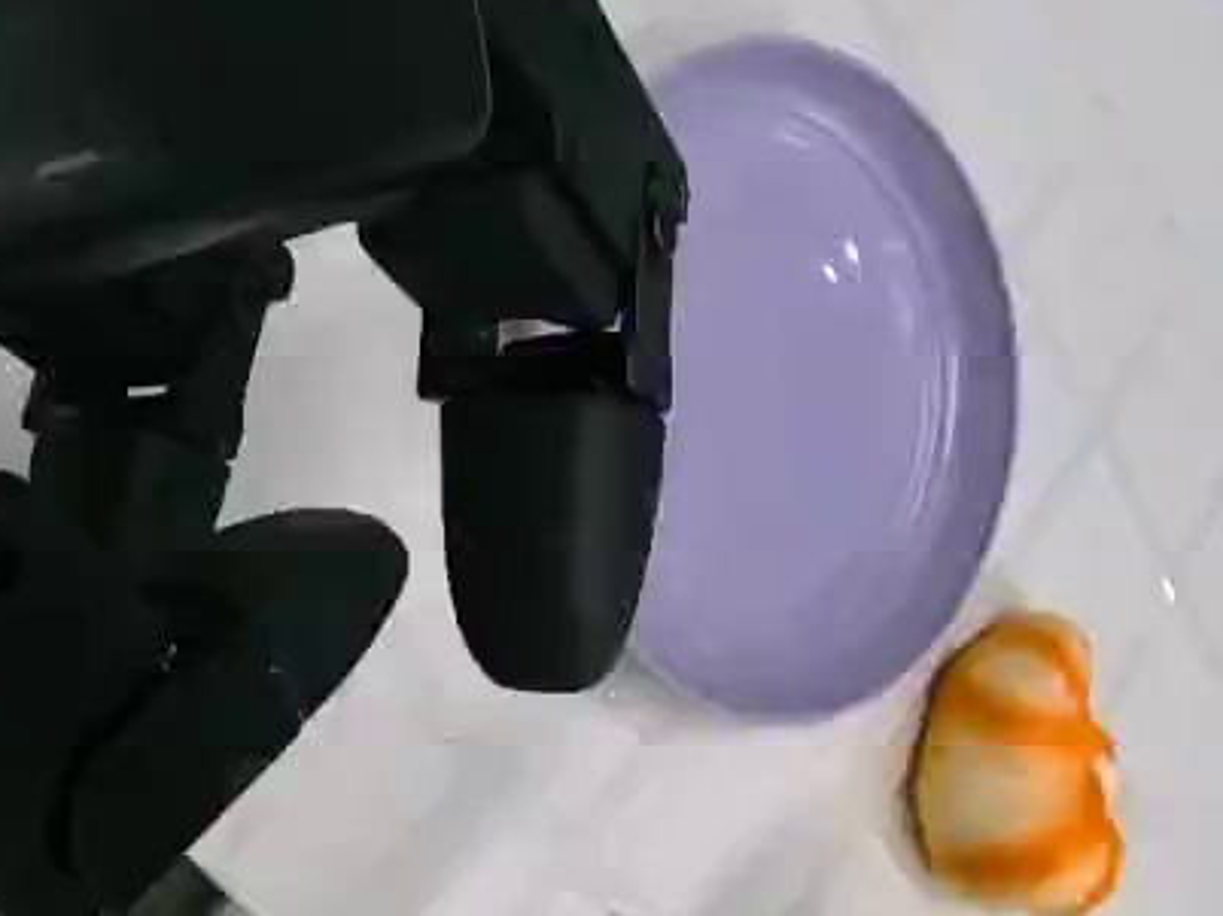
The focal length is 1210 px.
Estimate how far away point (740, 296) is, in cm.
36.5
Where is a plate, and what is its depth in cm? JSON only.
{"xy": [841, 424], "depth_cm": 38.9}
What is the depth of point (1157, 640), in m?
0.507
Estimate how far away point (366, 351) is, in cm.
30.3
